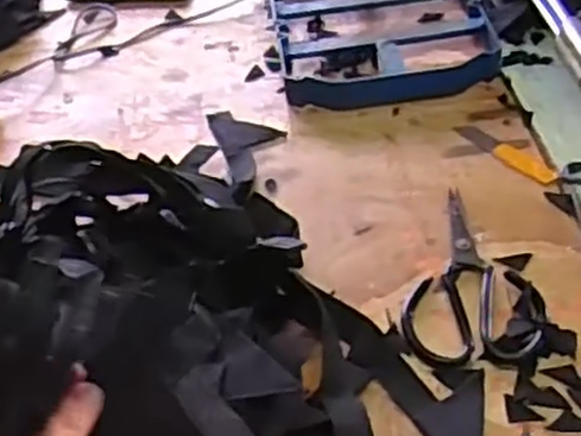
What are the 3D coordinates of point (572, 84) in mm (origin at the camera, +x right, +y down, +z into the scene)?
(265, -125, 798)

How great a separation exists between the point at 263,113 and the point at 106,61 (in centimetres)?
21.6

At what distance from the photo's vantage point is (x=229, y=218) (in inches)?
26.19

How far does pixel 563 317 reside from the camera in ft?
2.05

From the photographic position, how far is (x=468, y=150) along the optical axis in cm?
75.5

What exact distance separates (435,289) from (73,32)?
0.57 m

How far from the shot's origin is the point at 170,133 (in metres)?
0.83

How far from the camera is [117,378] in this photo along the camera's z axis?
410 millimetres

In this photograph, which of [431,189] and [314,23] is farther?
[314,23]

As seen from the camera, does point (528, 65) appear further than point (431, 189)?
Yes

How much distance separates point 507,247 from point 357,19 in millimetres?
375

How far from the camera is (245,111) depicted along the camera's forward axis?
841mm

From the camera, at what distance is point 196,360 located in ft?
1.75

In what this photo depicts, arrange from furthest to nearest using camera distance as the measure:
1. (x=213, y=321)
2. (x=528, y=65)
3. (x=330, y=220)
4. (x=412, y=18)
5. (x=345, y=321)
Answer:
1. (x=412, y=18)
2. (x=528, y=65)
3. (x=330, y=220)
4. (x=345, y=321)
5. (x=213, y=321)

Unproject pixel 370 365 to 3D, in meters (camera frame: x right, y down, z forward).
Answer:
(0.057, 0.105, 0.606)

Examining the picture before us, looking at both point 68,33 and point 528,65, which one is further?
point 68,33

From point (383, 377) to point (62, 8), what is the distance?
2.187ft

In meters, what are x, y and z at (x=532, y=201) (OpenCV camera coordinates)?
(0.201, -0.014, 0.705)

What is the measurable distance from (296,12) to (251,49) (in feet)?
0.21

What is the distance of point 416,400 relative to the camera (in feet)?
1.92

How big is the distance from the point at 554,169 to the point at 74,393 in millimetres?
479

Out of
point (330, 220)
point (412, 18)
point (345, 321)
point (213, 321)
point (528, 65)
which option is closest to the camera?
point (213, 321)

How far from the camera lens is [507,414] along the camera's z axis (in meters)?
0.57
